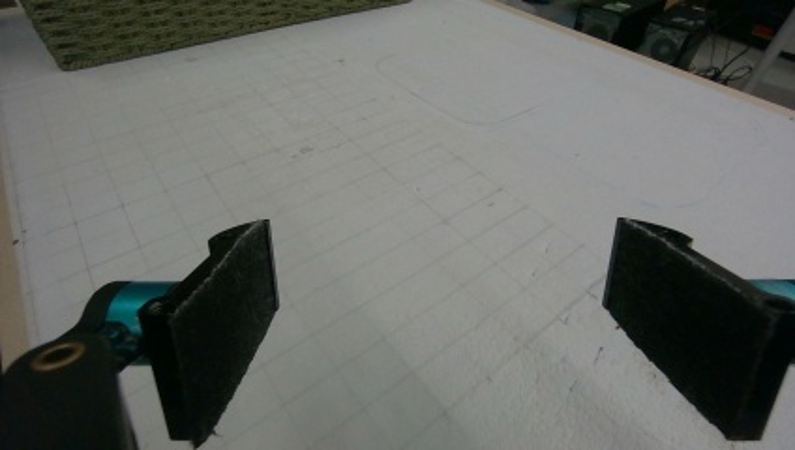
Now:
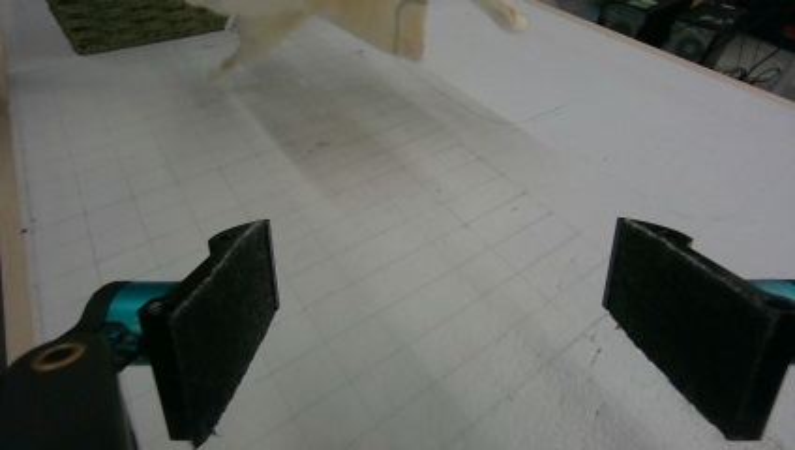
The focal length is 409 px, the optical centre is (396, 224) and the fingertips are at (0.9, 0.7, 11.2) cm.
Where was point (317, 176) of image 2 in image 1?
[301, 180]
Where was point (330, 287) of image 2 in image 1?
[316, 284]
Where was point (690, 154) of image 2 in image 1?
[658, 148]
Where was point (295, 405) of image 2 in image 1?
[285, 395]
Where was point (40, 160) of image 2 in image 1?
[28, 173]
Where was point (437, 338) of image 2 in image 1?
[420, 326]
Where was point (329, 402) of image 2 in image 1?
[317, 390]
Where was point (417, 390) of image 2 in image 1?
[401, 376]
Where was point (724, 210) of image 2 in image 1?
[689, 199]
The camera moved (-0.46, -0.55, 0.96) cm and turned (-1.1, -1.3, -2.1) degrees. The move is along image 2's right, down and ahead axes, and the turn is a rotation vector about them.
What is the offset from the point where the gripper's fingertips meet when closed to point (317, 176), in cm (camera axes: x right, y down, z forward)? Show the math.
In image 1: (301, 180)
Lens distortion: small
With the camera's turn undone = (301, 180) rotated by (1.1, 1.3, 2.1) degrees = (312, 169)
Disparity in y = 169 − 176 = -7 px, too small to triangulate
Estimated depth ≈ 24.2 cm
Right of the camera = (x − centre x) × depth / focal length = (317 − 396) × 24.2 / 409 = -4.7 cm
Down from the camera = (y − centre y) × depth / focal length = (176 − 224) × 24.2 / 409 = -2.8 cm
From the fingertips = (right, down, depth) − fingertips = (-4.7, -2.8, 24.2) − (0.9, 0.7, 11.2) = (-5.6, -3.5, 13.0) cm
Would the fingertips close on that exact spot? no
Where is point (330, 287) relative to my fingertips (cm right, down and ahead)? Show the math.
In image 1: (316, 284)
Lens distortion: small
With the camera's turn undone = (316, 284) rotated by (1.1, 1.3, 2.1) degrees = (324, 273)
Disparity in y = 273 − 287 = -14 px
Pixels from centre = 273 − 224 = 49 px
Depth = (focal length × move down − pixels from centre × move ahead) / disparity = (409 × (-0.55) − 49 × 0.96) / (-14) = (-224.95 − 47.04) / (-14) = -271.99 / (-14) = 19.4 cm
Right of the camera = (x − centre x) × depth / focal length = (330 − 396) × 19.4 / 409 = -3.1 cm
Down from the camera = (y − centre y) × depth / focal length = (287 − 224) × 19.4 / 409 = 3.0 cm
From the fingertips = (right, down, depth) − fingertips = (-3.1, 3.0, 19.4) − (0.9, 0.7, 11.2) = (-4.0, 2.3, 8.2) cm
Would the fingertips close on that exact spot? no
